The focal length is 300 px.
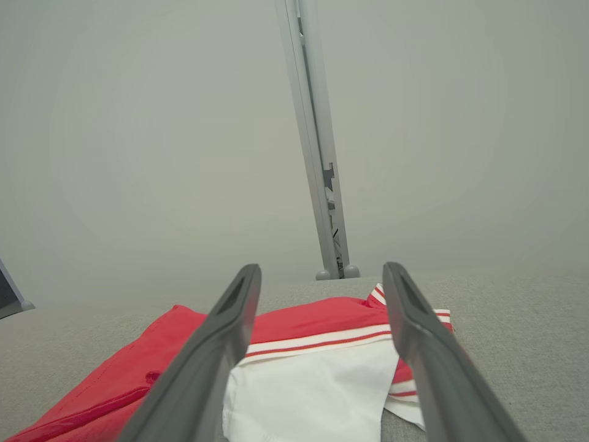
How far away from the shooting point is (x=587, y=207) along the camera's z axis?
60.0 cm

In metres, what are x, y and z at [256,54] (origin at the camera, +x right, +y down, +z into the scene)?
(-0.077, -0.337, 0.644)

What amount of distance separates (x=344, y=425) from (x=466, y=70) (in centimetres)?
65.8

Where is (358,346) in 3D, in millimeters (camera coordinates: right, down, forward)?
(52, 103, 236)

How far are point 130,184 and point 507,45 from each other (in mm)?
864

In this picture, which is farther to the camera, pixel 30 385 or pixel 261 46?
pixel 261 46

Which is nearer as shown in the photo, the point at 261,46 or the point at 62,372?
the point at 62,372

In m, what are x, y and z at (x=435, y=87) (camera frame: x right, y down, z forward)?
(0.283, -0.268, 0.602)

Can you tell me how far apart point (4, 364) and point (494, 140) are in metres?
0.892

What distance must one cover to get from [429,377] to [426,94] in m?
0.660

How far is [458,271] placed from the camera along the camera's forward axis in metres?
0.416

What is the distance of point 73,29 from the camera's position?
685 millimetres

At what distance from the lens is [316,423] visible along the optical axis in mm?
186

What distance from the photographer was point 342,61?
2.051 feet

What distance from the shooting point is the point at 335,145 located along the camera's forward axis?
0.674 m

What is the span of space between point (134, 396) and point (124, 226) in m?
0.650

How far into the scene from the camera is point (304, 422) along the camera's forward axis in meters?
0.186

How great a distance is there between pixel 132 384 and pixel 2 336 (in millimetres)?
396

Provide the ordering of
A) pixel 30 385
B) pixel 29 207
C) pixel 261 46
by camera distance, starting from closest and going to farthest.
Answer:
pixel 30 385 → pixel 261 46 → pixel 29 207

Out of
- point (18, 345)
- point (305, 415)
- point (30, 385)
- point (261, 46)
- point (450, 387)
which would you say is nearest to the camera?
point (450, 387)

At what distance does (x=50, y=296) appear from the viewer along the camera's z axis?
3.017 feet

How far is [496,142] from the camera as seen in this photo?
1.985 ft

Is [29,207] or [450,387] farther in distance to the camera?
[29,207]
